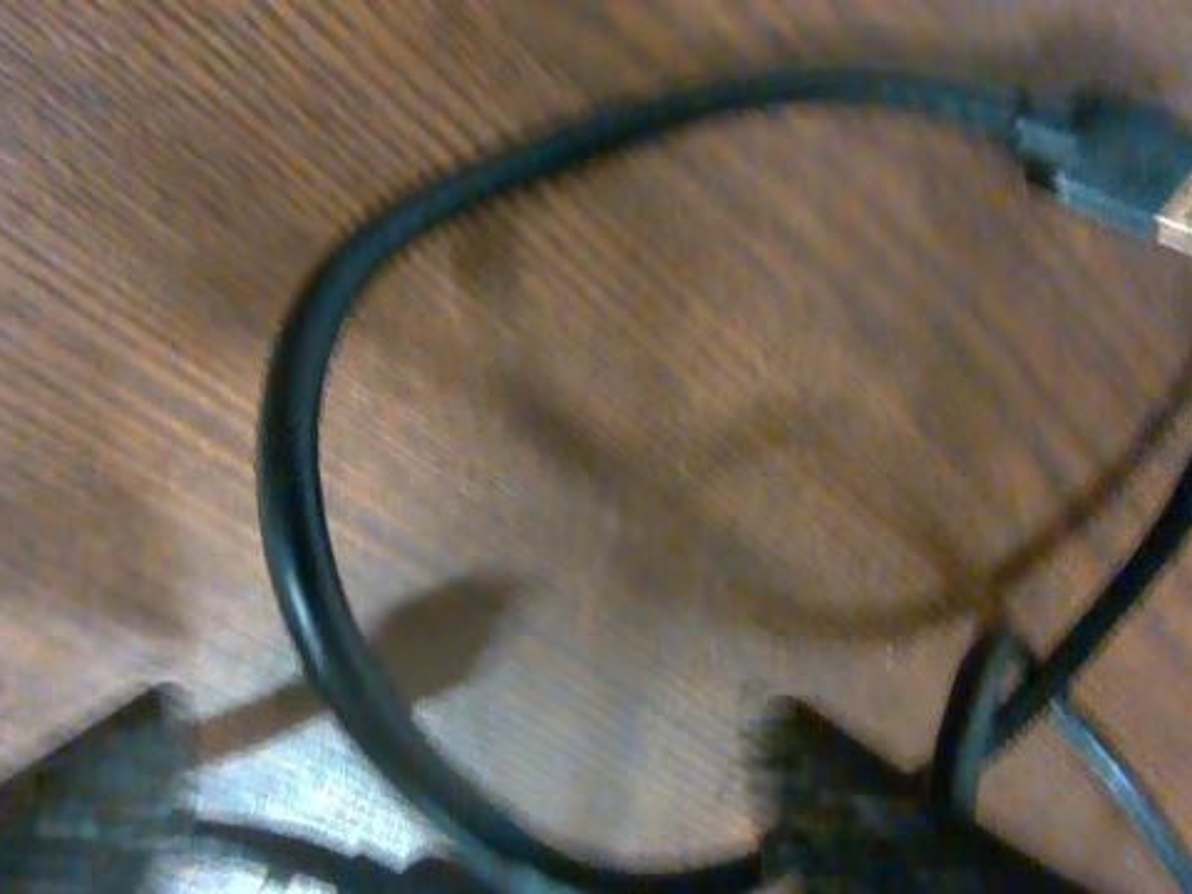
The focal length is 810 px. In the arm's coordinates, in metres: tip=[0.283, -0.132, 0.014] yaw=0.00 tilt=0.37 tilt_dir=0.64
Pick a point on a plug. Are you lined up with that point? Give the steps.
Plug: at (1163, 185)
Going straight down, the gripper lands at: (431, 633)
Gap right in the picture ≈ 0.107 m
Gap up in the picture ≈ 0.066 m
Picture right, in the arm's axes = (cos(yaw), sin(yaw)) = (cos(0.00), sin(0.00)) = (1.000, 0.000)
Picture up, in the arm's axes = (-sin(yaw), cos(yaw)) = (0.000, 1.000)
Move = gap right · picture right + gap up · picture up = 0.107 · (1.000, 0.000) + 0.066 · (0.000, 1.000) = (0.107, 0.066) m
Target = tip + move = (0.283, -0.132) + (0.107, 0.066) = (0.390, -0.066) m
Distance to move = √(0.107² + 0.066²) = 0.126 m
Lined up (within 0.02 m)? 0.126 ≥ 0.02, so no
